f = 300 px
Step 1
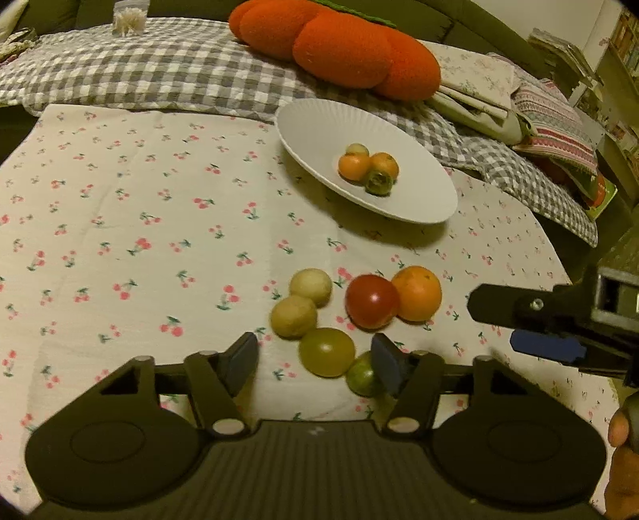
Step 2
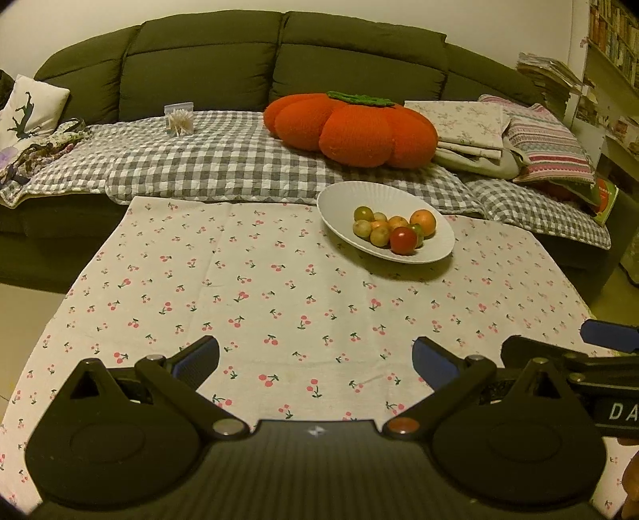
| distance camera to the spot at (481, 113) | 25.1 inches |
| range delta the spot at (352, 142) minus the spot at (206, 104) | -14.0 inches |
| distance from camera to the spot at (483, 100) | 28.7 inches |
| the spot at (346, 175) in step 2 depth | 19.7 inches |
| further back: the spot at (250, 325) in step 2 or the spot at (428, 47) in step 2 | the spot at (428, 47) in step 2 |
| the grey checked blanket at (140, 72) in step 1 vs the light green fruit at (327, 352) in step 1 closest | the light green fruit |
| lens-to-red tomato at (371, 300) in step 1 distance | 7.2 inches |
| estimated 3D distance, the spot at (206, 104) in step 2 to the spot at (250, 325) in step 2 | 32.6 inches |
